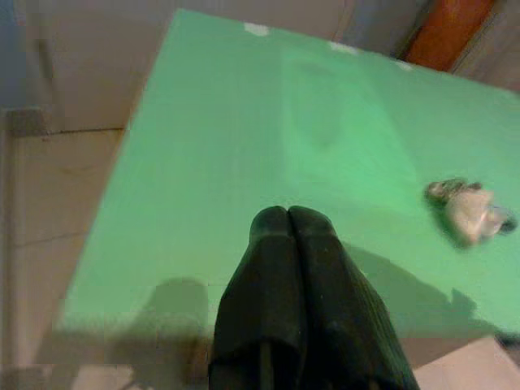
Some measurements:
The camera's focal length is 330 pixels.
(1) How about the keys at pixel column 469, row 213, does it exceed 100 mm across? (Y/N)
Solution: N.
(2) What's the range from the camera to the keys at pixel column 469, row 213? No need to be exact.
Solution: Roughly 0.25 m.
